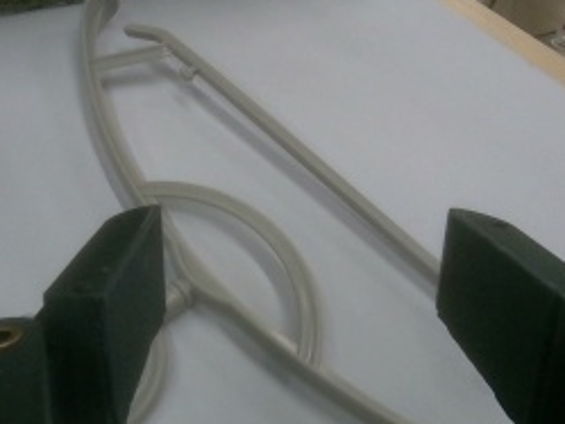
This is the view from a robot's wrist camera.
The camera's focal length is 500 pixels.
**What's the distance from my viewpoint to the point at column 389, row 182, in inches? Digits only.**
12

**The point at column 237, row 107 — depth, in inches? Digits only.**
12

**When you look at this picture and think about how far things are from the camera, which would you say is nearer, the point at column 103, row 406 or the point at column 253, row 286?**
point at column 103, row 406

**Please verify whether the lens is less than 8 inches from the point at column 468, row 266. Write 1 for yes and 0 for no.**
1

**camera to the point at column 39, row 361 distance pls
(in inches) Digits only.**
2

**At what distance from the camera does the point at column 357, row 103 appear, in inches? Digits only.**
13

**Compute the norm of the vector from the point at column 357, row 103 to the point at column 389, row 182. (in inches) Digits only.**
3

